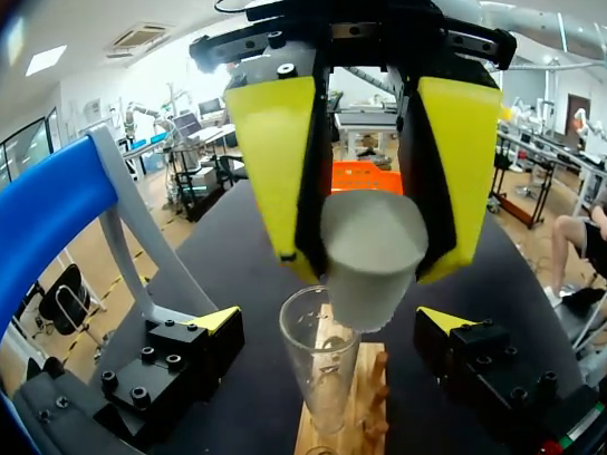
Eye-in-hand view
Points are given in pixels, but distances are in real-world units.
| the spot at pixel (x=204, y=85) to the spot at pixel (x=415, y=396) straight line | 619 centimeters |
| the spot at pixel (x=367, y=388) z distance from camera | 19 centimeters |
| which farther the spot at pixel (x=210, y=116) or the spot at pixel (x=299, y=135) | the spot at pixel (x=210, y=116) |
| the spot at pixel (x=155, y=117) depth value | 201 centimeters |
| closer: the spot at pixel (x=134, y=248) or the spot at pixel (x=415, y=396) | the spot at pixel (x=415, y=396) |
